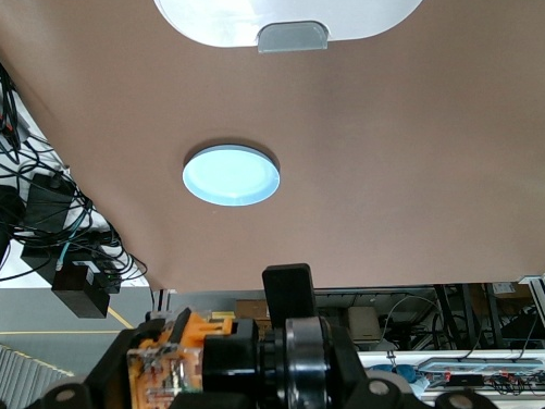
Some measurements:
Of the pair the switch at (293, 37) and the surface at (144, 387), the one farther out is the switch at (293, 37).
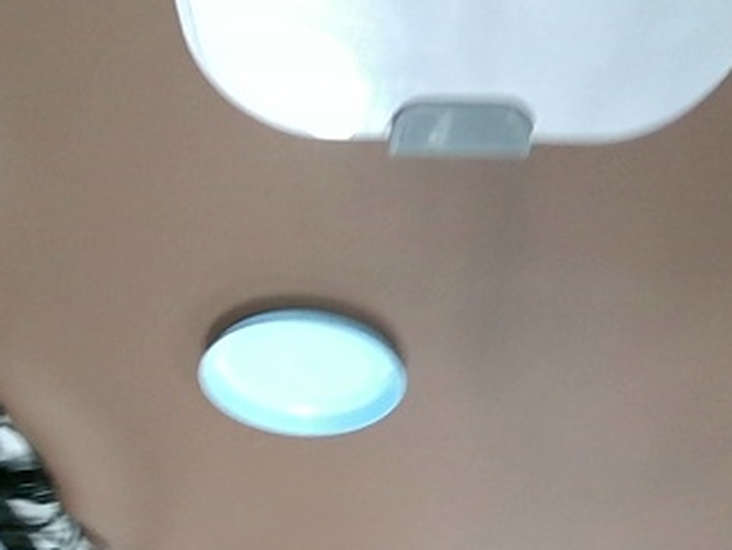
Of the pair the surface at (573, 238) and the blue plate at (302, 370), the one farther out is the blue plate at (302, 370).
